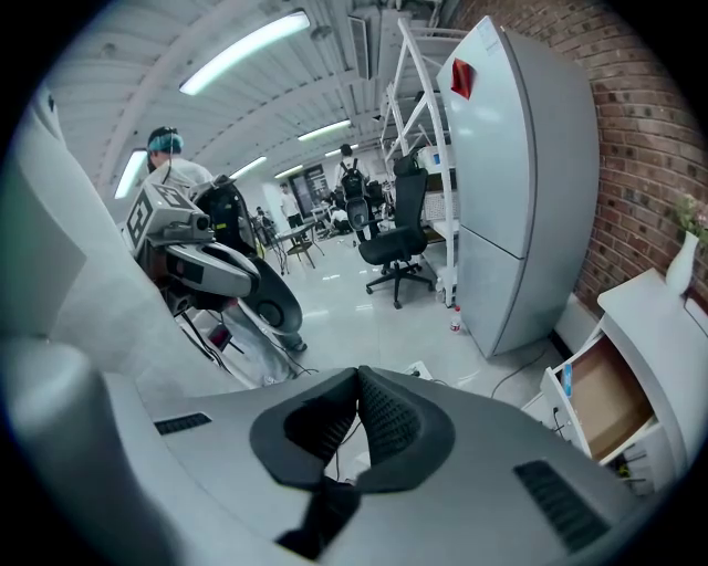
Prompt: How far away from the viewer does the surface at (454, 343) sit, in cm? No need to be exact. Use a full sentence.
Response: Looking through the camera, the surface at (454, 343) is about 105 cm away.

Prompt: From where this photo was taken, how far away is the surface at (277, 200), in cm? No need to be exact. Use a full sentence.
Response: From the lens, the surface at (277, 200) is about 474 cm away.

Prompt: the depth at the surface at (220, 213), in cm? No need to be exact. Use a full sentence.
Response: By my estimate, the surface at (220, 213) is 71 cm from the camera.

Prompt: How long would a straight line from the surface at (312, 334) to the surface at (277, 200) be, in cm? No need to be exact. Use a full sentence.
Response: Measured in 3D, the distance from the surface at (312, 334) to the surface at (277, 200) is 488 cm.

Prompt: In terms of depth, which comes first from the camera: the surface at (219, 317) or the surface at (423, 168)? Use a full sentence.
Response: Weighing the surface at (219, 317) against the surface at (423, 168) for camera distance, the nearer is the surface at (219, 317).

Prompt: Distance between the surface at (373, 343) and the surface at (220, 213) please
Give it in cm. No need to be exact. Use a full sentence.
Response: The surface at (220, 213) lies at a distance from the surface at (373, 343) of about 132 cm.

